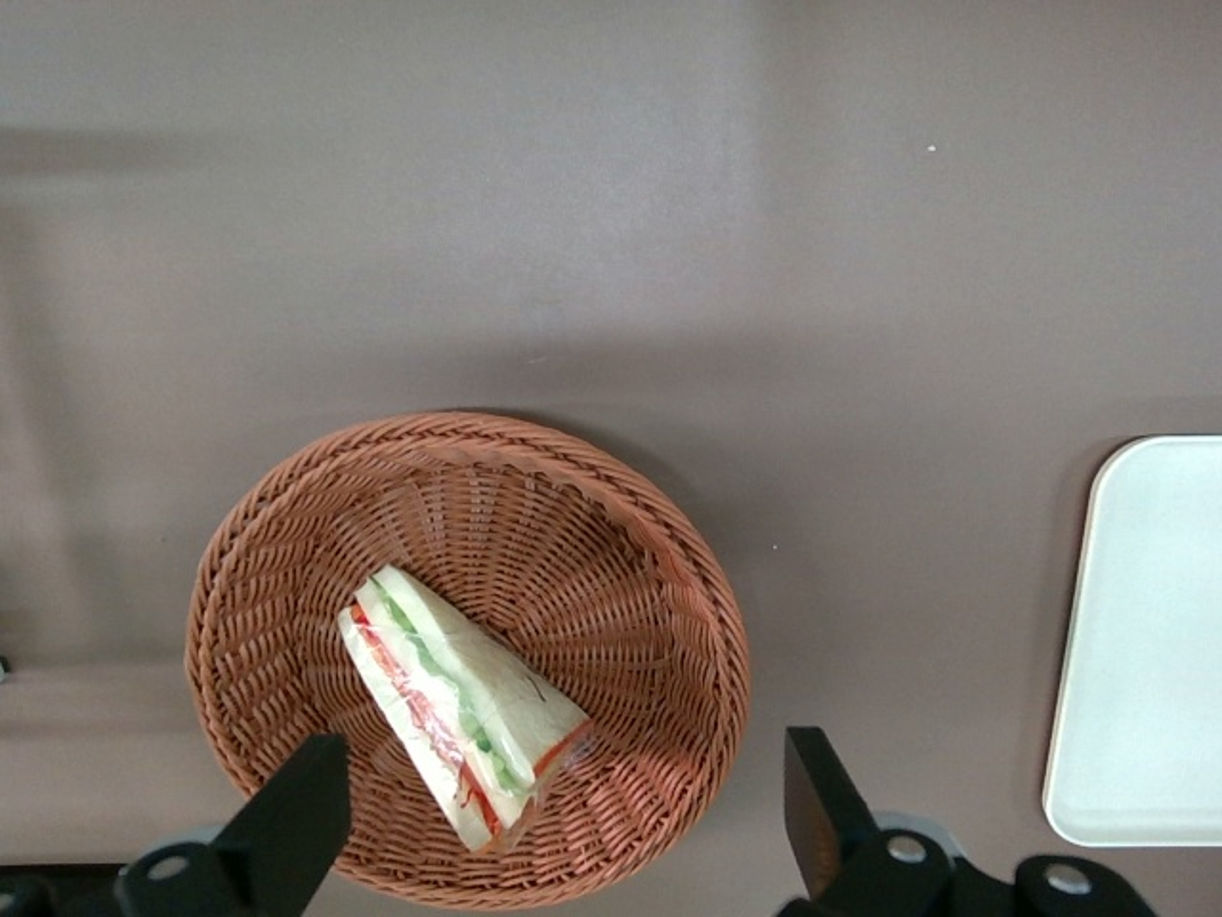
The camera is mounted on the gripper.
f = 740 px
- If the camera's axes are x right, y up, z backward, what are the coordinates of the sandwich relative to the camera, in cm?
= (-7.4, -11.2, -35.1)
